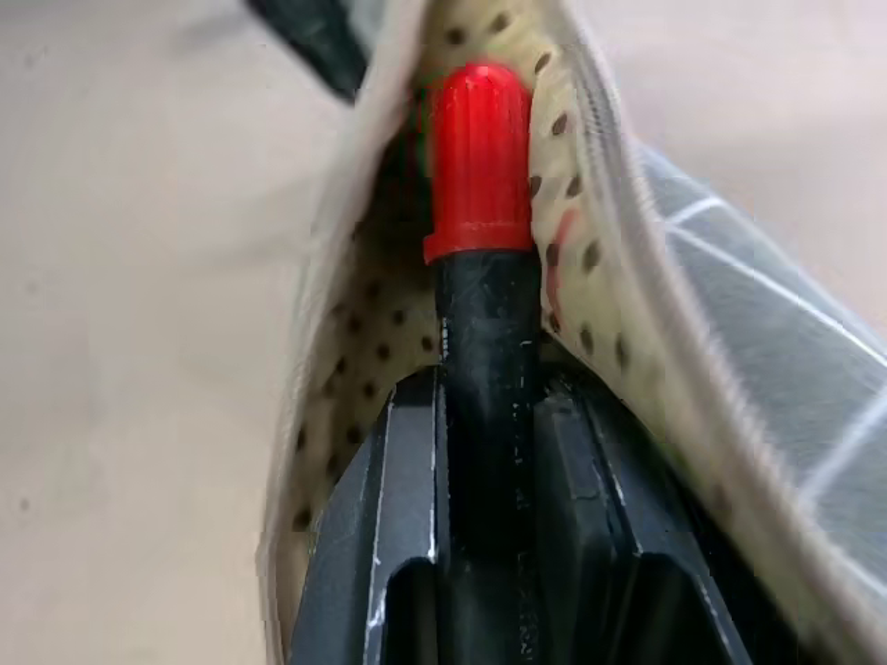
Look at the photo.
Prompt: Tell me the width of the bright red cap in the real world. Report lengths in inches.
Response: 0.6 inches

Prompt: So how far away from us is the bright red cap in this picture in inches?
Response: 3.5 inches

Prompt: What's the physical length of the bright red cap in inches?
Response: 1.2 inches

